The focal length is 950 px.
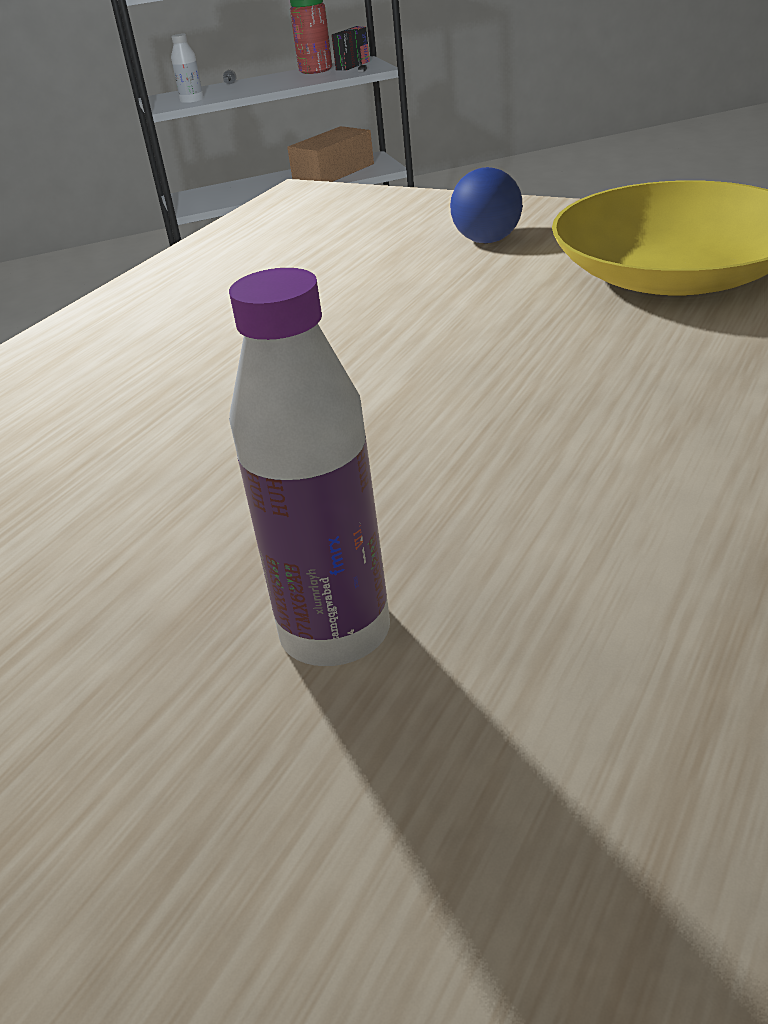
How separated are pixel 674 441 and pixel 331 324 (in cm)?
26.7

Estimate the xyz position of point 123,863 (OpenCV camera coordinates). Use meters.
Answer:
(-0.089, 0.121, 0.327)

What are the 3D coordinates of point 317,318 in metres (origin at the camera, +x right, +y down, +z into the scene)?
(-0.023, -0.066, 0.323)

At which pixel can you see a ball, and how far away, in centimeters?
[486, 205], 71.9 centimeters

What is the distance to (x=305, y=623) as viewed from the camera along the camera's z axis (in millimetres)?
381

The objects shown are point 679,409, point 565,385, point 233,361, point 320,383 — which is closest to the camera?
point 320,383

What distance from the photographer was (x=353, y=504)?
1.165ft

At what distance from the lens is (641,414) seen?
0.527m

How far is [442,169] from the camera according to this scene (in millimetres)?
3672

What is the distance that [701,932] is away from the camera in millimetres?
287

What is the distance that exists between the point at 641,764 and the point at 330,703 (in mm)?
120

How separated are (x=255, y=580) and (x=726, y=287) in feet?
1.216

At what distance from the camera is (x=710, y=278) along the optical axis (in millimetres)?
594

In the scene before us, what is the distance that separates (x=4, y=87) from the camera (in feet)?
10.023

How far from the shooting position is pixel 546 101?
3.661m

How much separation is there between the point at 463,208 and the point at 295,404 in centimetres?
45.5

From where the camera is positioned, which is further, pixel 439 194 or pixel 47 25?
pixel 47 25

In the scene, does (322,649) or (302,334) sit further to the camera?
(322,649)
